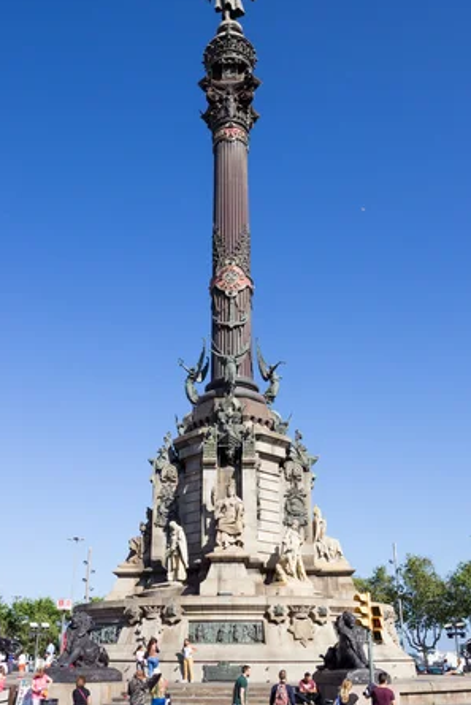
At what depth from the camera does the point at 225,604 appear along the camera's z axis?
2868 centimetres

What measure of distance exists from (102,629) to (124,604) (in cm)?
194

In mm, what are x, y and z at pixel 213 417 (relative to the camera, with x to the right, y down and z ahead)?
(-1042, 3057, 36070)

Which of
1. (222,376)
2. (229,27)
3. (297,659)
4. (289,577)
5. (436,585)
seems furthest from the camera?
(436,585)

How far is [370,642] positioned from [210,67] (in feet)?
118

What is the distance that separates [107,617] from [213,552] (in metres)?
5.66

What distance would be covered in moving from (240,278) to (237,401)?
23.1 feet

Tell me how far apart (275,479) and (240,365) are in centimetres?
599

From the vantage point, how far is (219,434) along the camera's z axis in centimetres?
3508

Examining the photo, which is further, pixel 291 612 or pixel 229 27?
pixel 229 27

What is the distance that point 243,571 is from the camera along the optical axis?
31.3m

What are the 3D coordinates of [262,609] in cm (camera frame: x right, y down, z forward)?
(101, 965, 2871)

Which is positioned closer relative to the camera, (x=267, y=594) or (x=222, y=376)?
(x=267, y=594)

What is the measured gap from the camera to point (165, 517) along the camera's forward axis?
36.8 meters

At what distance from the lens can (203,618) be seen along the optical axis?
28885 mm

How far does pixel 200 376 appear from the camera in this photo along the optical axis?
1556 inches

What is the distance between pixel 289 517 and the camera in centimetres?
3624

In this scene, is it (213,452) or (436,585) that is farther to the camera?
(436,585)

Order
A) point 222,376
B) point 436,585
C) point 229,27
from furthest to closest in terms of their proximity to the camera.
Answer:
point 436,585 → point 229,27 → point 222,376

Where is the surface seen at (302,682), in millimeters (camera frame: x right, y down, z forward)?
(2012, 9968, 23047)

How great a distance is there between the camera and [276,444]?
36750mm

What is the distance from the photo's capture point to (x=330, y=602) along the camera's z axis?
30481 millimetres

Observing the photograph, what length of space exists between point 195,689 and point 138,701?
6715 millimetres
